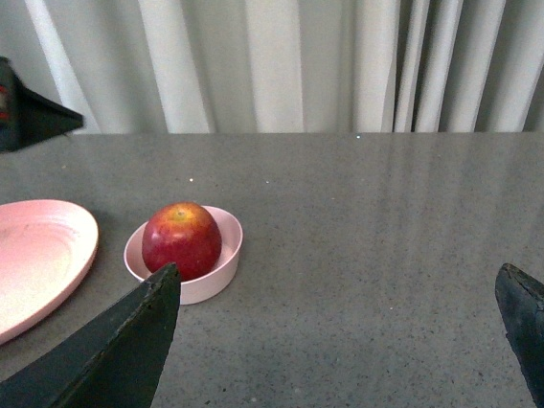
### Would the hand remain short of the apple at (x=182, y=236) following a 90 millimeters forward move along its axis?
yes

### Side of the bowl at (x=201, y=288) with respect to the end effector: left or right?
left

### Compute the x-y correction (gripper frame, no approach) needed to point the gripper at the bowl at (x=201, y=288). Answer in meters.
0.110 meters to the left and 0.197 meters down

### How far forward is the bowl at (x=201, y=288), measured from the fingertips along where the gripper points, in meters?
0.192 meters

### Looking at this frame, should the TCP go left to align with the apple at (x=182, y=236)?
yes

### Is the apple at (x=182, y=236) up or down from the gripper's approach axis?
down

